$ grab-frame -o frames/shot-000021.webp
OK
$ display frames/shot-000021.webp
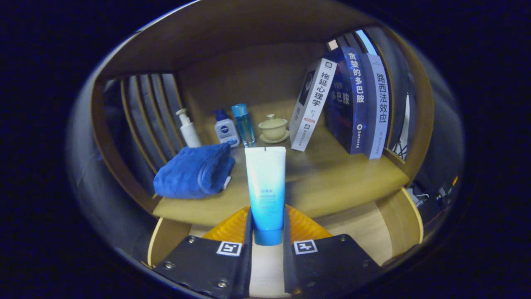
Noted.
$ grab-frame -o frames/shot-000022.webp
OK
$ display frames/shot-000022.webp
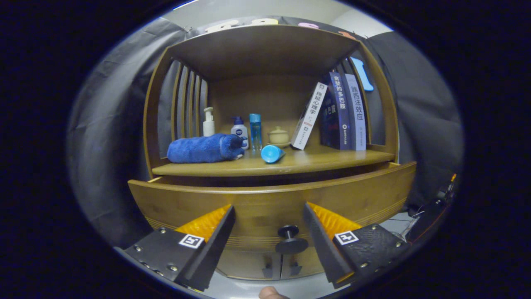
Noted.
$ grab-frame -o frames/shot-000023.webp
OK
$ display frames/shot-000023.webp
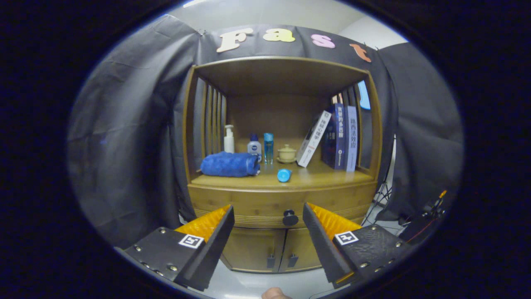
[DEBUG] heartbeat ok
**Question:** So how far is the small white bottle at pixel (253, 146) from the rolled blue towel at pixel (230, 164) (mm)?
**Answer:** 248

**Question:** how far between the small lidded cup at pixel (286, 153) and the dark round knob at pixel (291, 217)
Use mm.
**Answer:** 347

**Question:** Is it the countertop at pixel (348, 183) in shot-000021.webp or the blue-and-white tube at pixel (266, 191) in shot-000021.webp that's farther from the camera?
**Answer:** countertop

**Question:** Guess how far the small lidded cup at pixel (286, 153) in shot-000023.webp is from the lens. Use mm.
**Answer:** 580

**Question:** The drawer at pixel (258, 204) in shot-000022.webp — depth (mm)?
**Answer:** 149

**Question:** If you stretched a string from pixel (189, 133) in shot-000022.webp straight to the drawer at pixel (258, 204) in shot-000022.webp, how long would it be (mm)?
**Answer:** 399

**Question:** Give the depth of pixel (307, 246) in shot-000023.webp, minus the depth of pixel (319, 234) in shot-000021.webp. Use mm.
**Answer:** 253

